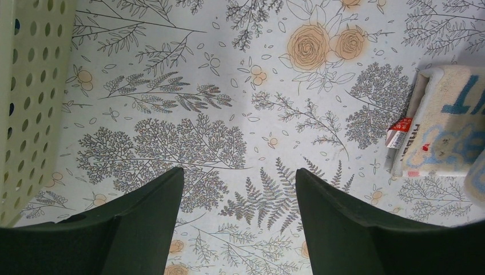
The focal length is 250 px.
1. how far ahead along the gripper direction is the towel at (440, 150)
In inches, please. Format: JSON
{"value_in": 3.5}
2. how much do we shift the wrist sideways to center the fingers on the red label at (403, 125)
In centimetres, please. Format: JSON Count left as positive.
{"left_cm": -17.5}
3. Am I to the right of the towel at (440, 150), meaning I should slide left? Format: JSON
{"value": false}
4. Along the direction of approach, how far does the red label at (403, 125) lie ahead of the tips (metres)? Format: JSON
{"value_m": 0.101}
